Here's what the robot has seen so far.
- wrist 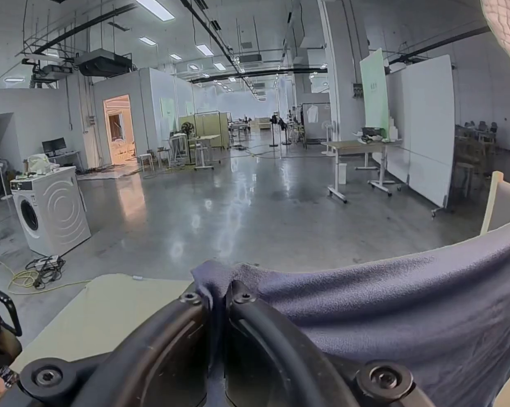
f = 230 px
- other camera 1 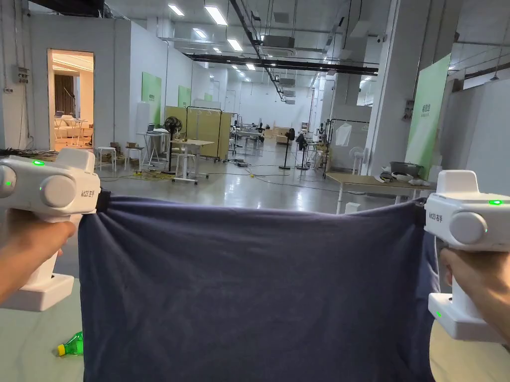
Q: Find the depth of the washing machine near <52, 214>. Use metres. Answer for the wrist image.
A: 1.64 m
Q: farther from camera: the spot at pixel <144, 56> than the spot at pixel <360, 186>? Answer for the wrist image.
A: yes
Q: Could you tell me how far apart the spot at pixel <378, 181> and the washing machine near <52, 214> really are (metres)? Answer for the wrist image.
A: 4.30 m
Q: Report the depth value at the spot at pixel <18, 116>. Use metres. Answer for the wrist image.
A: 3.60 m
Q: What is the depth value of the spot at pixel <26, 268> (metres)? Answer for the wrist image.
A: 1.47 m
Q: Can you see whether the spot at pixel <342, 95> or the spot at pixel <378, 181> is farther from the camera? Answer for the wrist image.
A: the spot at pixel <342, 95>
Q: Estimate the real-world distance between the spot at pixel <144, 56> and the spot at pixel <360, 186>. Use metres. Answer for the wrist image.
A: 7.08 m
